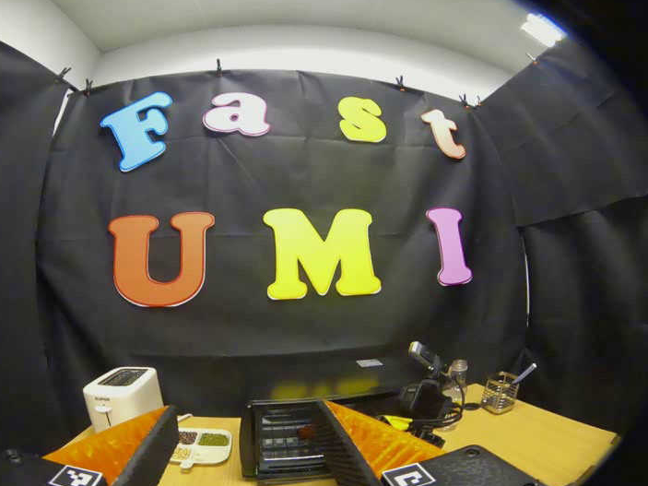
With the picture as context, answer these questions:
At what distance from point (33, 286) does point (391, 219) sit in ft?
3.503

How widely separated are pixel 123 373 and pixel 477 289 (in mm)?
1098

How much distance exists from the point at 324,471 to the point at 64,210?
0.958 m

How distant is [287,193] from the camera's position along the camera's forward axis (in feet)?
2.809

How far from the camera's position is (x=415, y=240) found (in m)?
0.914

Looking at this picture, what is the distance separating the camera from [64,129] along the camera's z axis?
24.93 inches

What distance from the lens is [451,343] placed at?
865 millimetres

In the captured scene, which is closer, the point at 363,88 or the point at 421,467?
the point at 421,467

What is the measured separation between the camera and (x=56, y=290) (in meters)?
0.536

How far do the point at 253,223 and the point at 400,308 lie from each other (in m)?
0.512

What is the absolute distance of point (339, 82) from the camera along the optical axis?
3.357ft

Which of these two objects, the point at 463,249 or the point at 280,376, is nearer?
the point at 280,376

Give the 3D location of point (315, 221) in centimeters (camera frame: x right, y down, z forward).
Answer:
(-2.2, -7.0, 85.9)

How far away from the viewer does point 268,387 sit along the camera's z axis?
67.8 centimetres

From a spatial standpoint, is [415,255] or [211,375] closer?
[211,375]

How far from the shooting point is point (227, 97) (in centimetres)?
88.0

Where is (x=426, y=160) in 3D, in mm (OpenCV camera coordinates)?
(391, -345, 1012)

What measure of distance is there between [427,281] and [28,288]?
3.771 ft

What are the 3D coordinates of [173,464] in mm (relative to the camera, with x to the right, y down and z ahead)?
(-242, 454, 334)

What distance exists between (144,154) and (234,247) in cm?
45.1

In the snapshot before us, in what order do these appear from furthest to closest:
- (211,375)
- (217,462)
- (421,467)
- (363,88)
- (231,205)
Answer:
(363,88) > (231,205) > (211,375) > (217,462) > (421,467)

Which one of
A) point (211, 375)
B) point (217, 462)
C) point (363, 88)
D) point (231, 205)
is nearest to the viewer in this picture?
point (217, 462)

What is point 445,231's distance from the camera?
93.8 centimetres
